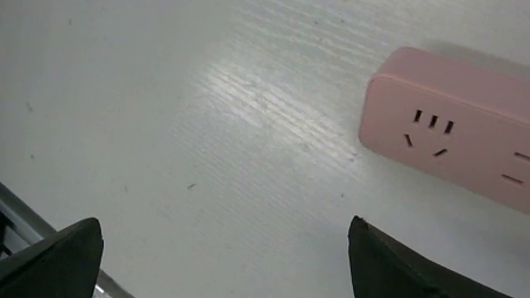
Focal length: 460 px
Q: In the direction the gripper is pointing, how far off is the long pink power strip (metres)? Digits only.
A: 0.036
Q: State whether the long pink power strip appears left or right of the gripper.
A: right
